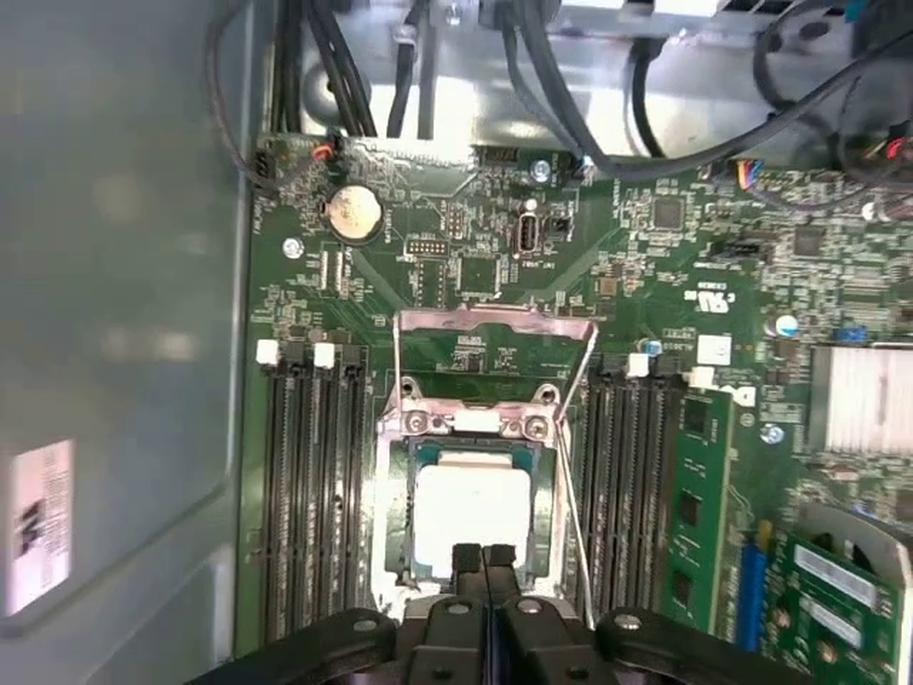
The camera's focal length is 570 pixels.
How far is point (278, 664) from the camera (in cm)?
8.9
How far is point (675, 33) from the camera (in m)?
0.149
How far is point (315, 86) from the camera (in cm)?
23.2
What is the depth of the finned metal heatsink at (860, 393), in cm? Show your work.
True size ≈ 4.1 cm
Edge pixels: (860, 348), (860, 451)
Apparent size = 451 - 348 = 103 px
Depth = focal length * true size / apparent size = 570 * 4.1 / 103 = 22.7 cm
